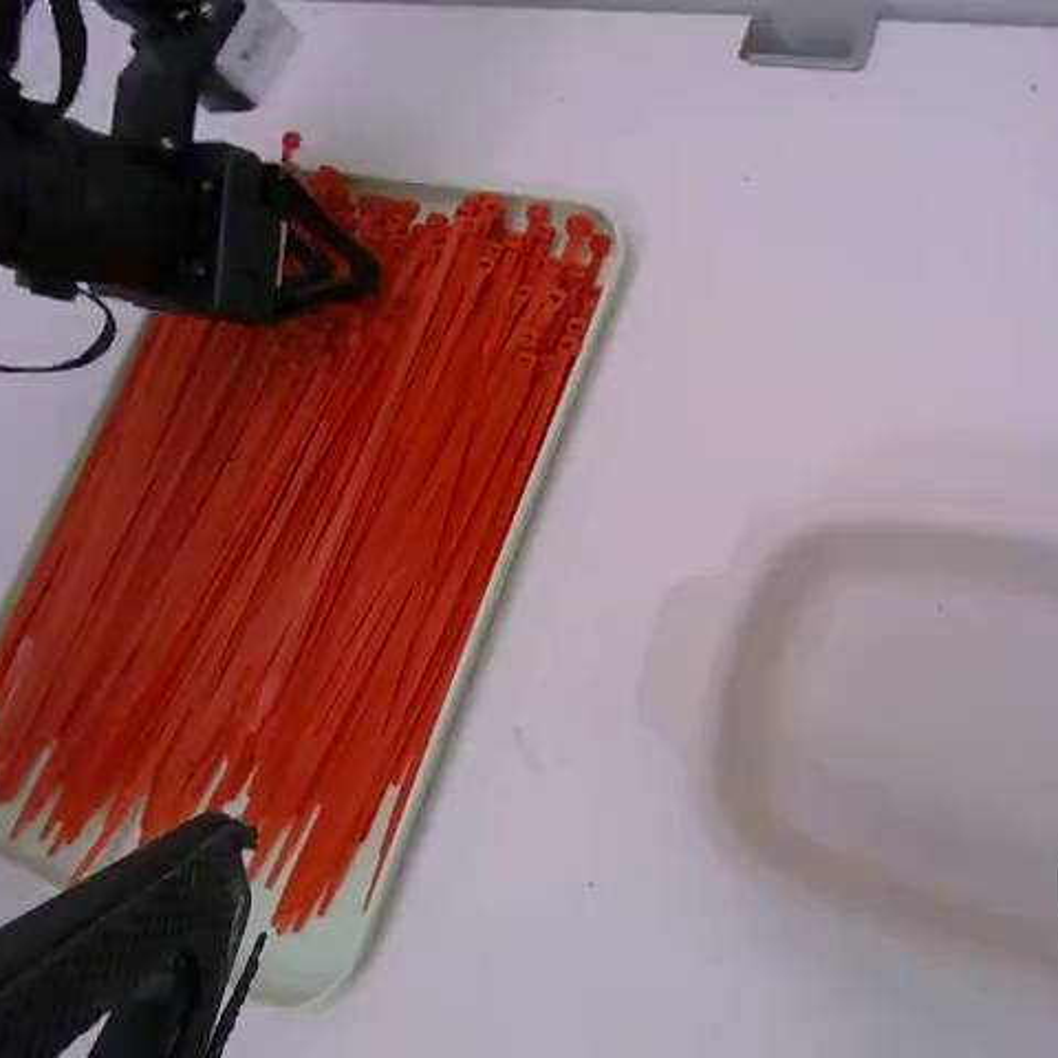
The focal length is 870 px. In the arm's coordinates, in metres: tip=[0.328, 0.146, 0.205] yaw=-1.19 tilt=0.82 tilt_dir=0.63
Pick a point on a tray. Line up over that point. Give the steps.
Tray: at (307, 964)
Where the gripper would land: (832, 844)
Error right in the image ≈ -0.213 m
Error up in the image ≈ -0.047 m
Image right, in the arm's axes = (cos(yaw), sin(yaw)) = (cos(-1.19), sin(-1.19)) = (0.372, -0.928)
Image up, in the arm's axes = (-sin(yaw), cos(yaw)) = (0.928, 0.372)
Move = error right × image right + error up × image up = -0.213 × (0.372, -0.928) + (-0.047) × (0.928, 0.372) = (-0.123, 0.180) m
Goal = tip + move = (0.328, 0.146) + (-0.123, 0.180) = (0.205, 0.326) m
Length of the move = √((-0.123)² + 0.180²) = 0.218 m
Already lined up (within 0.02 m)? 0.218 ≥ 0.02, so no
